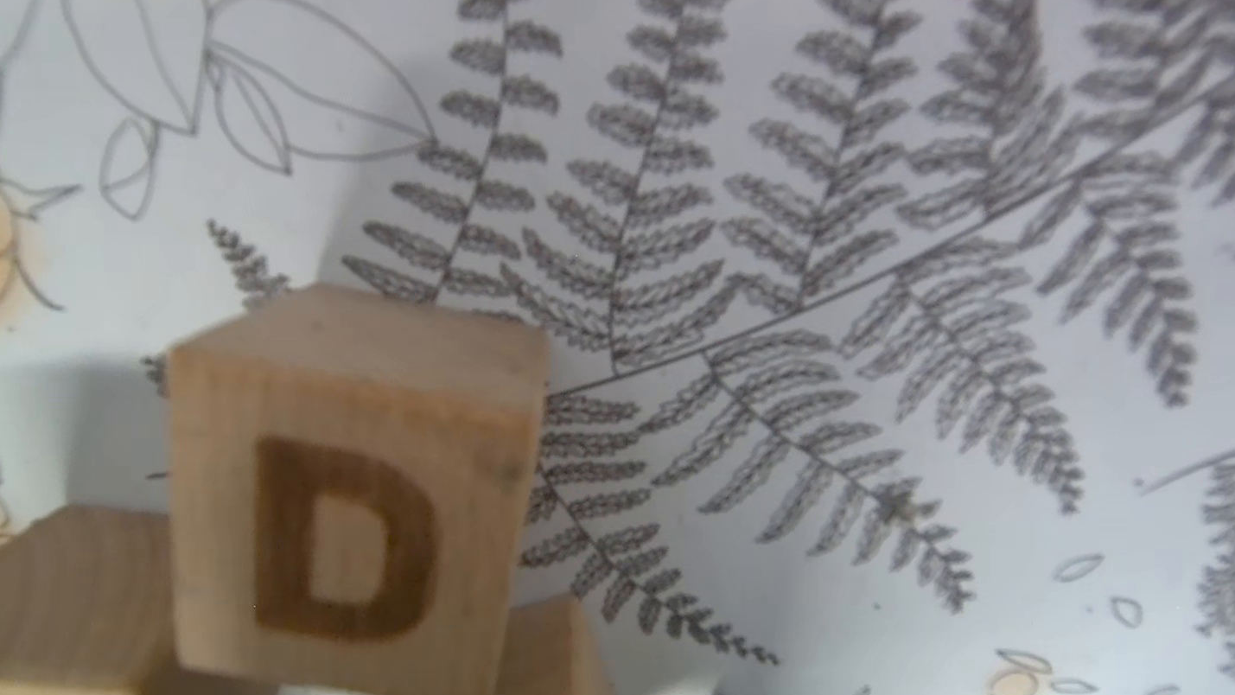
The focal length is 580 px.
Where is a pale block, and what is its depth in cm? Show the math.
Position in the image: (359, 409)
Opposite edges: (171, 461), (521, 522)
Span in the image = sqrt((521 - 171)^2 + (522 - 461)^2) = 355 px
Real span: about 2.9 cm
Depth = focal length * real span / span in the image = 580 * 2.9 / 355 = 4.7 cm
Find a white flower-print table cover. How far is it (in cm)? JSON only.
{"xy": [906, 175], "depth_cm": 6.8}
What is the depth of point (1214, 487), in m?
0.081
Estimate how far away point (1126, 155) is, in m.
0.067
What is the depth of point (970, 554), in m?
0.085
